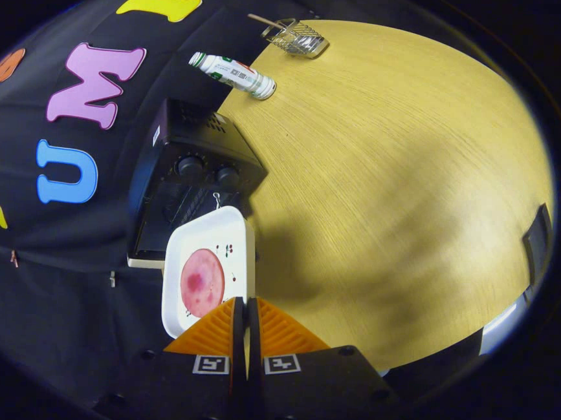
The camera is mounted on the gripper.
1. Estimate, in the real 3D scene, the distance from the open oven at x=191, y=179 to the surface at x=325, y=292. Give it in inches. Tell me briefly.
approx 10.2 inches
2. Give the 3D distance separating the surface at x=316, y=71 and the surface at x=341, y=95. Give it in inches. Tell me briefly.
Best guess: 4.2 inches.
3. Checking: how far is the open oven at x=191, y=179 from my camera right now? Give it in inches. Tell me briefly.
That's 11.3 inches.
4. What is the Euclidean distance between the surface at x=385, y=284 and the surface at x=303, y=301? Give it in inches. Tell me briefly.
roughly 4.8 inches
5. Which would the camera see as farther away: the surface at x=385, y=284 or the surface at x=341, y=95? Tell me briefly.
I'd go with the surface at x=341, y=95.
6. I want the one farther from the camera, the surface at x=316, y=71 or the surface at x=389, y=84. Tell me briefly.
Looks like the surface at x=316, y=71.
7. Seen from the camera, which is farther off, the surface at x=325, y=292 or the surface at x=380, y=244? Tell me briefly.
The more distant is the surface at x=325, y=292.
